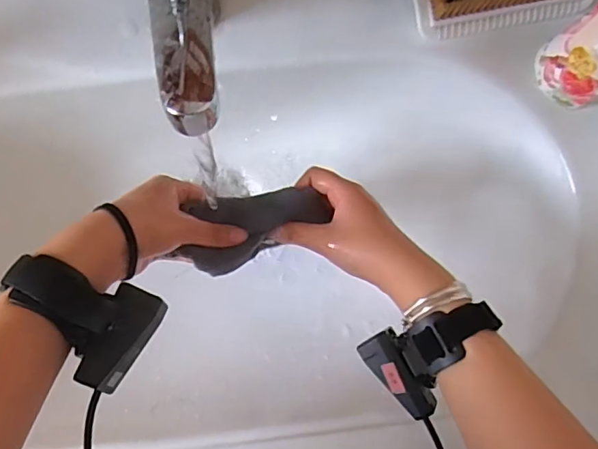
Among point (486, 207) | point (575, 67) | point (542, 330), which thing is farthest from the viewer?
point (486, 207)

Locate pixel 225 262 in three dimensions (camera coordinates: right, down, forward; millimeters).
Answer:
(-61, 32, 428)

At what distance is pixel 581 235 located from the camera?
18.43 inches

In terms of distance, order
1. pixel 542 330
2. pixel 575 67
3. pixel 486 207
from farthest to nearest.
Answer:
pixel 486 207
pixel 542 330
pixel 575 67

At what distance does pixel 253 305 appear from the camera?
0.539 metres

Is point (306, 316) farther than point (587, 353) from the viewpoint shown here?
Yes

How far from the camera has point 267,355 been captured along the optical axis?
50.8 centimetres

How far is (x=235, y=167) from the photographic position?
0.583 meters

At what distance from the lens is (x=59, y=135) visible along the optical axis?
49.6cm

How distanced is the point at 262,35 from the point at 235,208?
177mm

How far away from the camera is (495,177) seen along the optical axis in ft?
1.686

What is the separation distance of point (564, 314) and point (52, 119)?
1.627ft

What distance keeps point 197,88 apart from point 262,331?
28.9 cm

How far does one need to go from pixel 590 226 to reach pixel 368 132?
0.734ft

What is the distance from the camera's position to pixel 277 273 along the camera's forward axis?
1.823ft

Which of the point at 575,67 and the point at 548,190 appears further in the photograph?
the point at 548,190

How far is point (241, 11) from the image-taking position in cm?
48.4

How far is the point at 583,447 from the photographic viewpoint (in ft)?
0.972

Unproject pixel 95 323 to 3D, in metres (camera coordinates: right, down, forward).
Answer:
(-0.120, 0.059, 0.302)

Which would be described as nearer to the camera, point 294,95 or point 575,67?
point 575,67

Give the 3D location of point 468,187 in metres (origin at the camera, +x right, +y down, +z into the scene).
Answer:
(0.169, -0.035, 0.534)

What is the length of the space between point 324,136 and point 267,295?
0.177m

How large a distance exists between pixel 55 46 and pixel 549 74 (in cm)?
42.3
